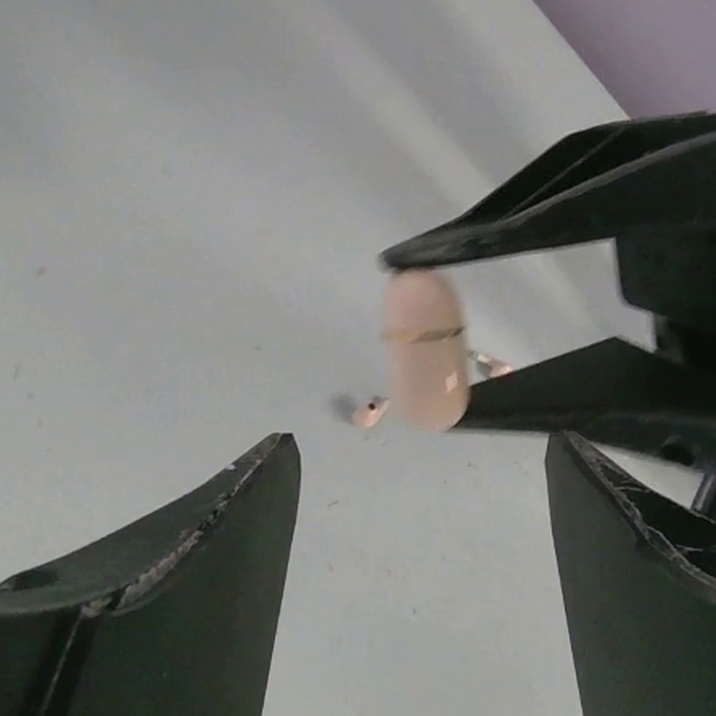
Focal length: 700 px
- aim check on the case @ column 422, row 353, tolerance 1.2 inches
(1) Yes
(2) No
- 1
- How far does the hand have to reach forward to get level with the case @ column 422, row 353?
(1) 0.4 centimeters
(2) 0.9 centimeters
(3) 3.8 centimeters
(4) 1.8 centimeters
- 3
